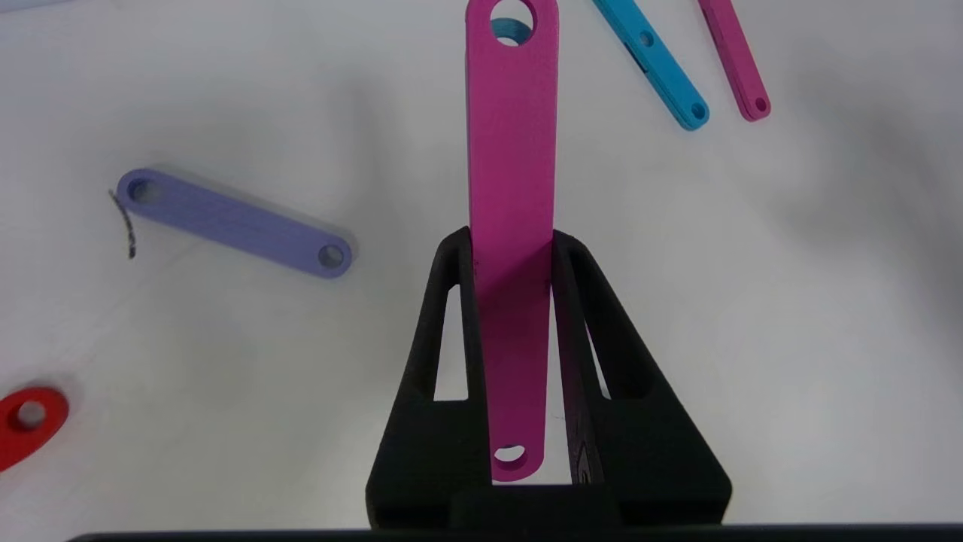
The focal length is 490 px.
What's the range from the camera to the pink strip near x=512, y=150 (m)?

About 0.113 m.

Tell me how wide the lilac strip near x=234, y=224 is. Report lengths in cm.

Probably around 1.7 cm.

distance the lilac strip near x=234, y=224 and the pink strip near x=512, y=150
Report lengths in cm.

It comes to 12.6 cm.

